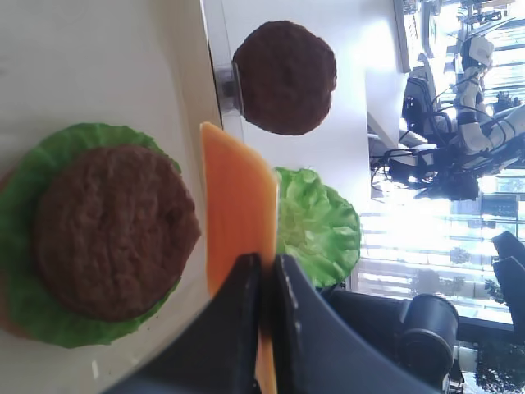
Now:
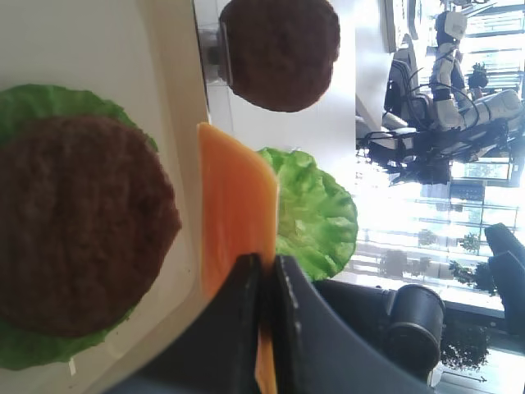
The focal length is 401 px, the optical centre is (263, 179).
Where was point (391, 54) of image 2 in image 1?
[406, 74]
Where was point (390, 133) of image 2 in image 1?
[409, 150]
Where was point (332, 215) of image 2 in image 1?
[337, 225]
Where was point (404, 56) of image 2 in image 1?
[421, 74]
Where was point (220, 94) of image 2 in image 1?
[234, 123]
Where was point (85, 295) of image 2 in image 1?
[124, 287]
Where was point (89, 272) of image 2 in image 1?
[127, 268]
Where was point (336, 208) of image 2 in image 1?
[340, 219]
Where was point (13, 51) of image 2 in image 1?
[67, 97]
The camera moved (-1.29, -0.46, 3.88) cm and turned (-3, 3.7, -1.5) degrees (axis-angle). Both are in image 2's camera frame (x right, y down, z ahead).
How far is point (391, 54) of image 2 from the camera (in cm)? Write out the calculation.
In image 1: (406, 74)
Lens distortion: small
Corrected for the turn = (406, 74) rotated by (3, -3.7, 1.5) degrees = (382, 57)
Parallax in x = 382 − 391 = -9 px, too small to triangulate
Depth by eye ≈ 119.2 cm
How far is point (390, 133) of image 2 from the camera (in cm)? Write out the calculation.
In image 1: (409, 150)
Lens distortion: small
Corrected for the turn = (409, 150) rotated by (3, -3.7, 1.5) degrees = (382, 133)
Parallax in x = 382 − 390 = -8 px, too small to triangulate
Depth by eye ≈ 152.9 cm
